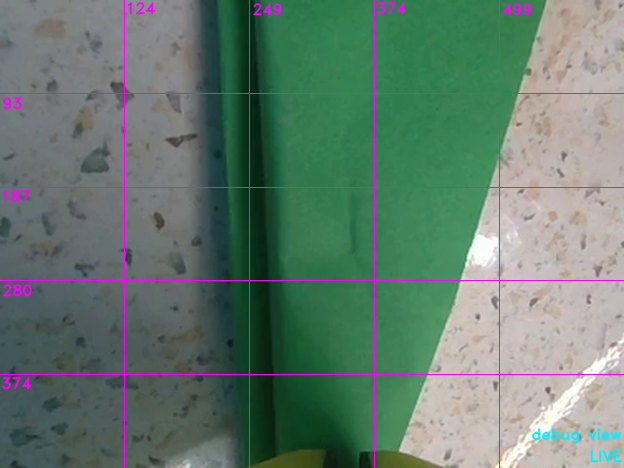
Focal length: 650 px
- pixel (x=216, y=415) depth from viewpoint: 0.102 m
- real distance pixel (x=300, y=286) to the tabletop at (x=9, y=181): 0.042 m
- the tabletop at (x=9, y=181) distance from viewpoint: 0.086 m
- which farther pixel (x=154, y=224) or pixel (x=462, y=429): pixel (x=462, y=429)
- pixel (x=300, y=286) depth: 0.094 m
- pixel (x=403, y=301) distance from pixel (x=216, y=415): 0.035 m
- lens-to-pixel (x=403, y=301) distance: 0.099 m
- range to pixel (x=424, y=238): 0.099 m
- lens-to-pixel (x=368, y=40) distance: 0.091 m
